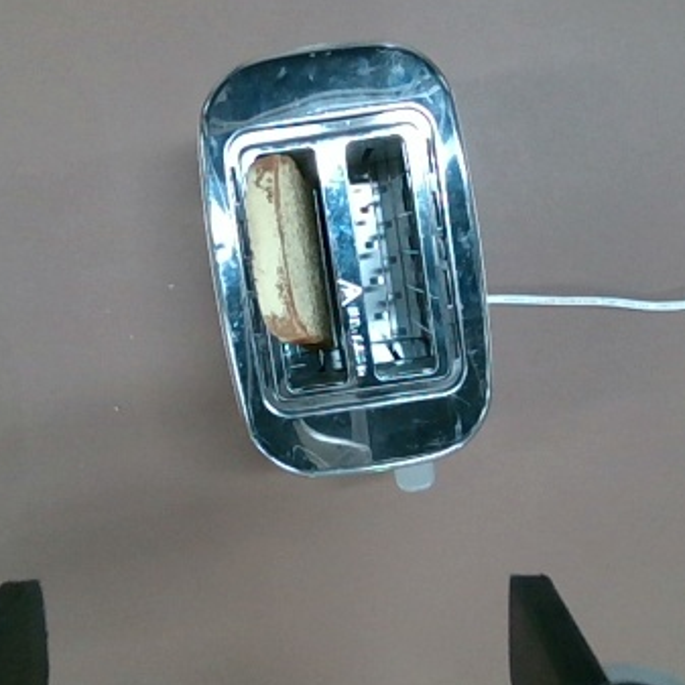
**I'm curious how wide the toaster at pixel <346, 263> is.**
154 mm

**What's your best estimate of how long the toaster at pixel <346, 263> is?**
242 mm

